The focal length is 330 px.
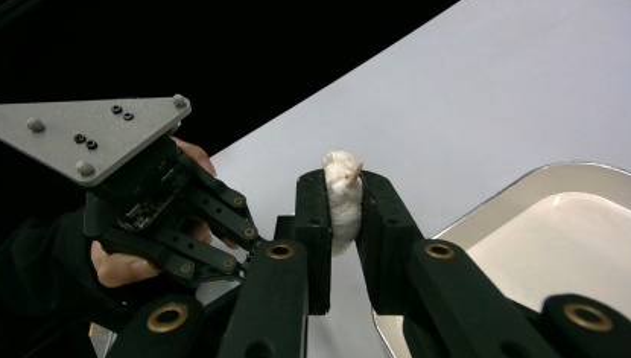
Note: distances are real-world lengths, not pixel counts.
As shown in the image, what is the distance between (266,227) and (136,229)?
145mm

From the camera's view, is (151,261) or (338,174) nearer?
(338,174)

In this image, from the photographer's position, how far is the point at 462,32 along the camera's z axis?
1.404 feet

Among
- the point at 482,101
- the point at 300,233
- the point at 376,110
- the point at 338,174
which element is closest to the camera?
the point at 300,233

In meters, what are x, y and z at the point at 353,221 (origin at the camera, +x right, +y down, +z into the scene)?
(0.011, 0.012, 0.097)

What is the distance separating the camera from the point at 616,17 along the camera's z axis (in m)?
0.30

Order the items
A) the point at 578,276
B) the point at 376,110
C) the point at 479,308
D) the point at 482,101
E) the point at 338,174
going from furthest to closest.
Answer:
the point at 376,110
the point at 482,101
the point at 578,276
the point at 338,174
the point at 479,308

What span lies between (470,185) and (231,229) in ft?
0.56

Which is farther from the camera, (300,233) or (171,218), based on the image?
(171,218)

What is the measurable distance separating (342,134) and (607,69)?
0.767 ft

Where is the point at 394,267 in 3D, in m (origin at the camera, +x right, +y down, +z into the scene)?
(0.019, 0.021, 0.080)

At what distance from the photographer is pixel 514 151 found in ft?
0.80

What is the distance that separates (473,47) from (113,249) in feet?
1.34

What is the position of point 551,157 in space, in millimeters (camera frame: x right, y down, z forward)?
(161, -15, 225)

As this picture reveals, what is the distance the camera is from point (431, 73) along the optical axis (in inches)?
15.24

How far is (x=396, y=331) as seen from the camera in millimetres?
186

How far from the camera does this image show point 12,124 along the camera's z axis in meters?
0.15

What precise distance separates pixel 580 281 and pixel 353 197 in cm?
14.3

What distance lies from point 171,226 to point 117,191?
0.04 metres

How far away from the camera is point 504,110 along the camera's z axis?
28.3cm

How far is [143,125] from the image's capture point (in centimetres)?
16.2

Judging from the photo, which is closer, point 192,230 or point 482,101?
point 192,230

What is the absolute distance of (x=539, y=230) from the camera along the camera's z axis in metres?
0.19
